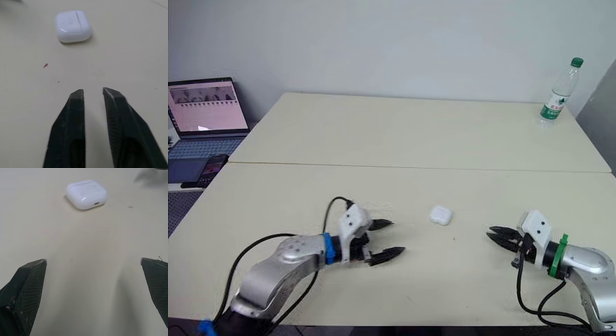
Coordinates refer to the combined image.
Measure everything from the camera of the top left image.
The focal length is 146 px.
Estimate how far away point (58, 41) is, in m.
0.191
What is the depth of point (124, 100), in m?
0.074
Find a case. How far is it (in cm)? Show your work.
Location: (73, 25)
Edges: (56, 28), (90, 24)
Size in pixels = √((90 − 56)² + (28 − 24)²) = 34 px
Actual size ≈ 4.3 cm
Distance = focal length × actual size / size in pixels = 146 × 4.3 / 34 = 18.5 cm
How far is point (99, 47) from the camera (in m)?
0.185
